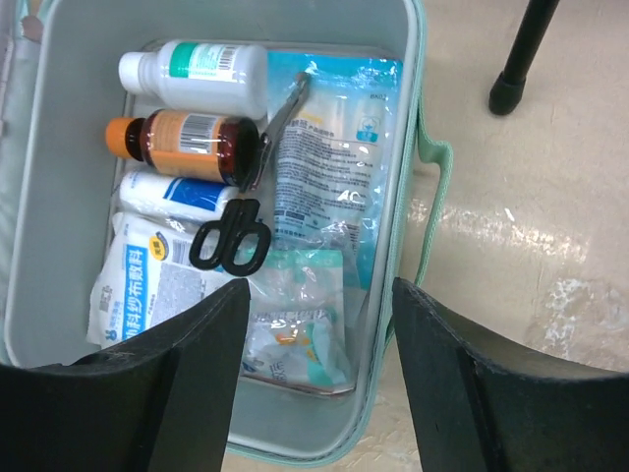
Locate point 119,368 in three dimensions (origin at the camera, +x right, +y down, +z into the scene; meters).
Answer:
(-0.034, 0.021, 0.064)

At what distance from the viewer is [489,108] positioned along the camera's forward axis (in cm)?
24.9

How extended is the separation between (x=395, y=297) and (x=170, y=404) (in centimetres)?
9.0

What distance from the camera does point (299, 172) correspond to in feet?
0.789

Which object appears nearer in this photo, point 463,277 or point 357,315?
point 357,315

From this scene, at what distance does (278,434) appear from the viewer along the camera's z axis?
0.198 meters

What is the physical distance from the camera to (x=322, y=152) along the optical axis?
250 mm

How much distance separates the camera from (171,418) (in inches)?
2.96

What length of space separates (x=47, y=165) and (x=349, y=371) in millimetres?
223

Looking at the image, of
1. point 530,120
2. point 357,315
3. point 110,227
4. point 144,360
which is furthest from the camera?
point 110,227

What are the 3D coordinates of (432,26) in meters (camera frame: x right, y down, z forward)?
(0.075, -0.146, 0.259)

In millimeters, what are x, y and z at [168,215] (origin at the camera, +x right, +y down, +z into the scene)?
(-104, -18, 260)

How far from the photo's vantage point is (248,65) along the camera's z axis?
23.1 cm

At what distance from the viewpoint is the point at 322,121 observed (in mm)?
253

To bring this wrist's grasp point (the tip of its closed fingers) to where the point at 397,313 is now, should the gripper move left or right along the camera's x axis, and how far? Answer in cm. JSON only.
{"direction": "right", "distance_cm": 2.8}

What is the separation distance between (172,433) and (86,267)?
24.2 cm

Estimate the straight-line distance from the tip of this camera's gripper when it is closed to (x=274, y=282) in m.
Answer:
0.081

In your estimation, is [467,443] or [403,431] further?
[403,431]

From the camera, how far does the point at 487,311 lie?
0.248m

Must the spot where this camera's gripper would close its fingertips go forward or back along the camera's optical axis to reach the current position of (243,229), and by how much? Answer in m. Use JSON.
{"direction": "forward", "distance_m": 0.075}

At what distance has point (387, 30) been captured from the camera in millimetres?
230

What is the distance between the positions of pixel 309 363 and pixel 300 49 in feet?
0.667

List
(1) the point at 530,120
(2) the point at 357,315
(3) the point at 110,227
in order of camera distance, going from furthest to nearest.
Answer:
(3) the point at 110,227 → (1) the point at 530,120 → (2) the point at 357,315

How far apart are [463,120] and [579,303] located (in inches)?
5.37

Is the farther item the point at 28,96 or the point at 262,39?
the point at 262,39

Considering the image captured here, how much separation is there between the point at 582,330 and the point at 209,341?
0.774ft

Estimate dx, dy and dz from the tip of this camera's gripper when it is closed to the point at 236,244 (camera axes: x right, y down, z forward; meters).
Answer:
(-0.048, -0.017, 0.075)
